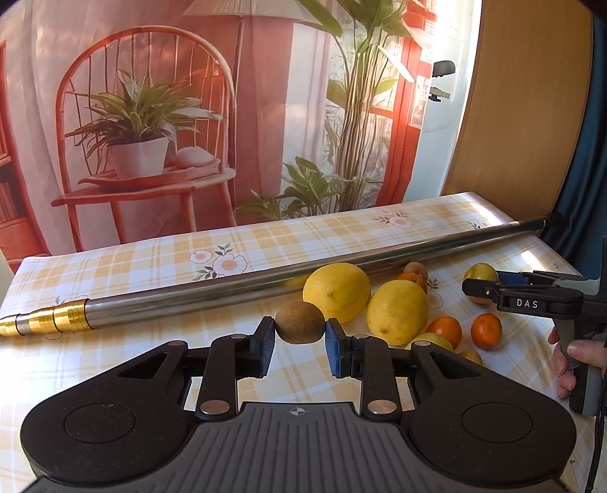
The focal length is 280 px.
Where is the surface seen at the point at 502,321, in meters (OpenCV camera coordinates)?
(0.241, 0.078, 0.264)

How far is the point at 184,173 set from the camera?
58.0cm

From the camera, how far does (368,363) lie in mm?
84

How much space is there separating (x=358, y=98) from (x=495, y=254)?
1.506ft

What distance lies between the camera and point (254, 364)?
0.101 m

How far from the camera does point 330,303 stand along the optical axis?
228 mm

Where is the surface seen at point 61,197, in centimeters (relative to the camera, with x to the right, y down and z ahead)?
(-55.9, -13.8, 48.7)

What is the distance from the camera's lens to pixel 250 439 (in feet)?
0.162

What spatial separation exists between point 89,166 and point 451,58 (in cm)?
106.0

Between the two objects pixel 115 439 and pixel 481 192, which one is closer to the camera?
pixel 115 439

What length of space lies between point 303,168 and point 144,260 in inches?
18.45

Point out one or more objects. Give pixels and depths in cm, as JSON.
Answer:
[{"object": "kiwi", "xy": [300, 322], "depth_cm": 14.3}]

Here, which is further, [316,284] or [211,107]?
[211,107]

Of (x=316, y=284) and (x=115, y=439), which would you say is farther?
(x=316, y=284)

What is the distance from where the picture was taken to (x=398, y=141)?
0.682 meters

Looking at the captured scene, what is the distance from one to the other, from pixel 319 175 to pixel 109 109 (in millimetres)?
522

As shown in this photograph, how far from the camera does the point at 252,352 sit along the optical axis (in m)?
0.104

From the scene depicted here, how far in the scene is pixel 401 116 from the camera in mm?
643
